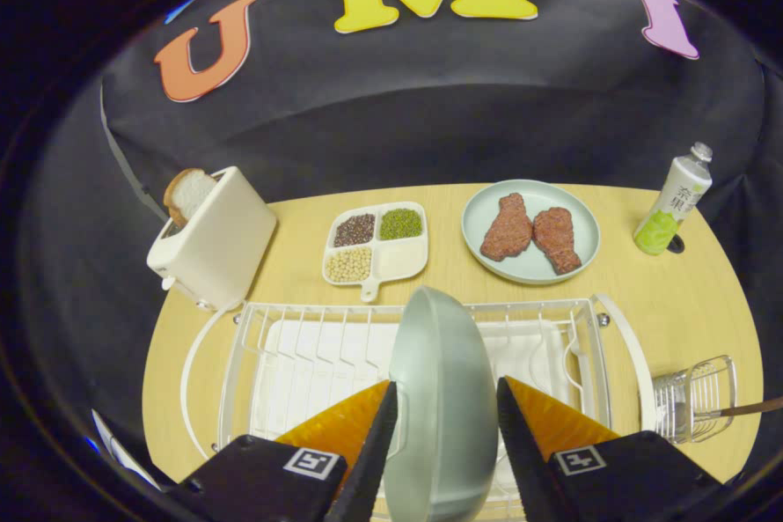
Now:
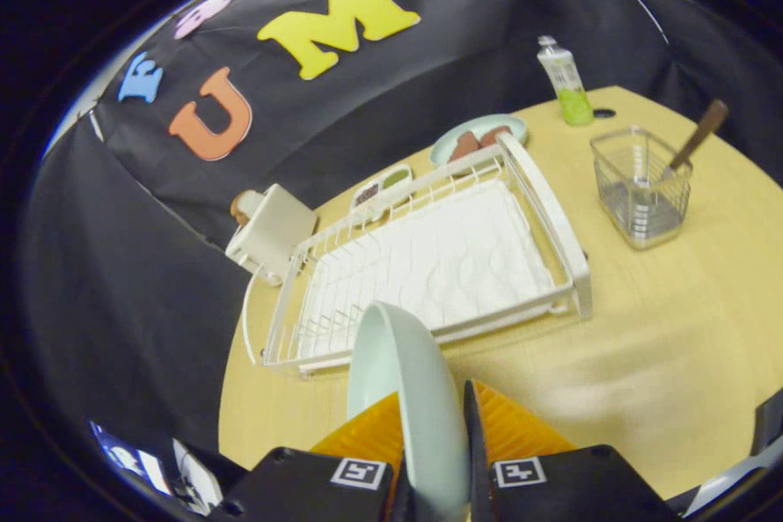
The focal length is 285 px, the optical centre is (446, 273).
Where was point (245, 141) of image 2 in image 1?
[223, 88]
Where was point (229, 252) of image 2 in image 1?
[153, 262]
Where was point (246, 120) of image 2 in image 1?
[237, 62]
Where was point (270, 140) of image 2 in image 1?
[252, 96]
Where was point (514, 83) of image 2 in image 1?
[587, 138]
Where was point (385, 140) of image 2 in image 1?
[397, 146]
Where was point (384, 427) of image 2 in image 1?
on the gripper
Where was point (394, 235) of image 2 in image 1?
[387, 334]
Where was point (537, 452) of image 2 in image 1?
on the gripper
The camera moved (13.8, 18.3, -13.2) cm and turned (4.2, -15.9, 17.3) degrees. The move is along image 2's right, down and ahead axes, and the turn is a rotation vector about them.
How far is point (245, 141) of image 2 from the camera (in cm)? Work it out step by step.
In image 1: (223, 88)
Lens distortion: too large to triangulate
Depth ≈ 58.9 cm
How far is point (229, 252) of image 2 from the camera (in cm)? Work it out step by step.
In image 1: (153, 262)
Lens distortion: too large to triangulate
Depth ≈ 48.7 cm
